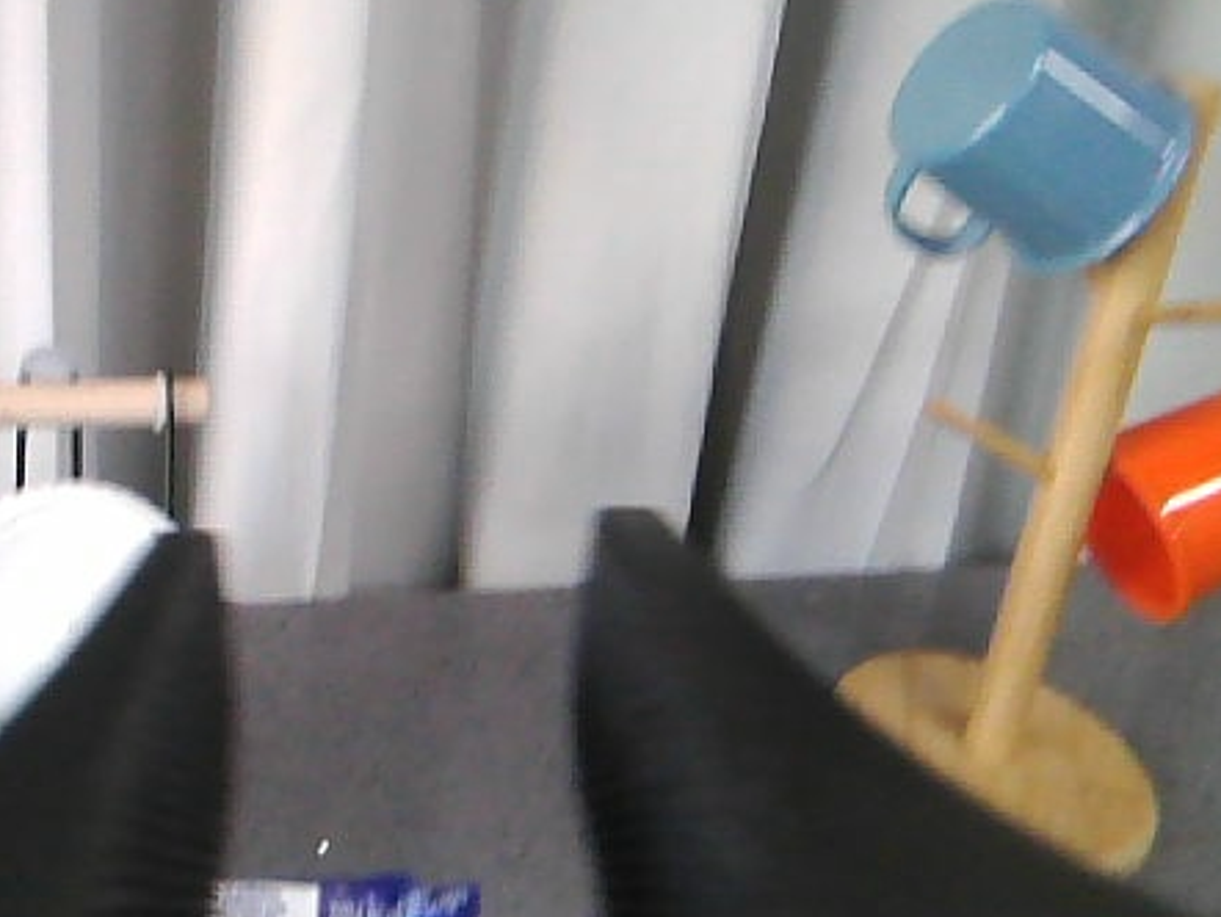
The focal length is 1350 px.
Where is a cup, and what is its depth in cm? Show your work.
Pixel: (1059, 145)
Endpoints: (907, 79), (1139, 229)
Apparent span = √((1139 - 907)² + (229 - 79)²) = 276 px
Actual span ≈ 9.7 cm
Depth = focal length · actual span / apparent span = 1350 · 9.7 / 276 = 47.4 cm
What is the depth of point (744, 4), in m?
0.588
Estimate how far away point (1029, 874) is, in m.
0.063
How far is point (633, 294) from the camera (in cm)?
62.4
